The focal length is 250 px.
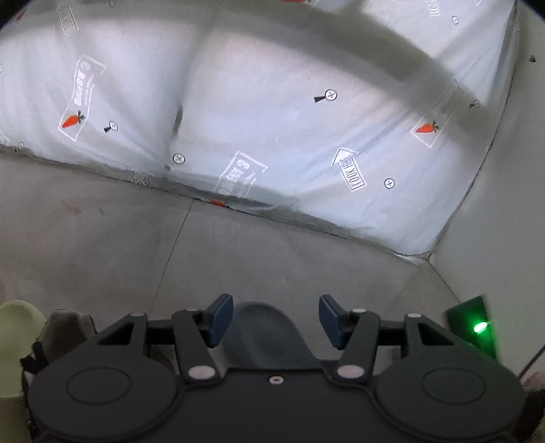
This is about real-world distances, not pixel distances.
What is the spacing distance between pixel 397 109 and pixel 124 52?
2.185 feet

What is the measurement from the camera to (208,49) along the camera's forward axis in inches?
16.40

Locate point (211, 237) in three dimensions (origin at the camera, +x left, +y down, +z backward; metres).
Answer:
(0.128, 0.004, -0.482)

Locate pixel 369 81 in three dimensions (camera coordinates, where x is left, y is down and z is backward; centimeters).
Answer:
(-21.4, -35.8, -48.1)

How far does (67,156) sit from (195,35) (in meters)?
0.46

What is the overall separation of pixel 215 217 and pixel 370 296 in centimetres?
37.4

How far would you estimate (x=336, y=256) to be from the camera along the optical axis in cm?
58.9

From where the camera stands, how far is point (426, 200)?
67.5 cm

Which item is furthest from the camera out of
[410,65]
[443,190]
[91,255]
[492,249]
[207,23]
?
[443,190]

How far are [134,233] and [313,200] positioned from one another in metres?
0.44

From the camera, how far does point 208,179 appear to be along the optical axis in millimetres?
589

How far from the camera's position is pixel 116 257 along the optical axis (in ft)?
1.13

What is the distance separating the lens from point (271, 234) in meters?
0.57

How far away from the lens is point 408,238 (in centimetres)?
74.7

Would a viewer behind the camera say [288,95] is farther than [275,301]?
Yes

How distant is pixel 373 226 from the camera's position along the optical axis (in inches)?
28.02

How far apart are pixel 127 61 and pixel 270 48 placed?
32.6 cm

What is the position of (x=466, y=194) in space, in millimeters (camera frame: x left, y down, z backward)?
(-642, -138, -672)

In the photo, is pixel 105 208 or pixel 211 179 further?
pixel 211 179

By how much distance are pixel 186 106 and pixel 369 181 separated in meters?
0.49

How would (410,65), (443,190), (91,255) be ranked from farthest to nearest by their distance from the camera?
1. (443,190)
2. (410,65)
3. (91,255)

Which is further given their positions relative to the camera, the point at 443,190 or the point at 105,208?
the point at 443,190

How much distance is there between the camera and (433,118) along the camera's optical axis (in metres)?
0.53
